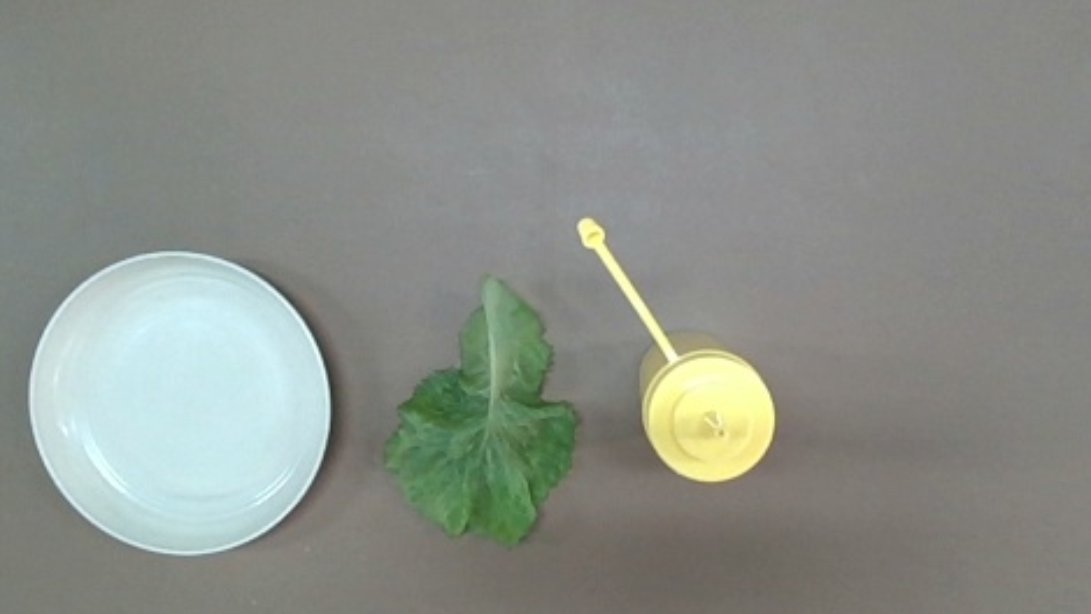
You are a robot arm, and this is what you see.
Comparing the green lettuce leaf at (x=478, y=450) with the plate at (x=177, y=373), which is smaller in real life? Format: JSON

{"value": "green lettuce leaf"}

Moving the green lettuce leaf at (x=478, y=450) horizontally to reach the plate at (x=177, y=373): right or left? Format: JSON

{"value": "left"}

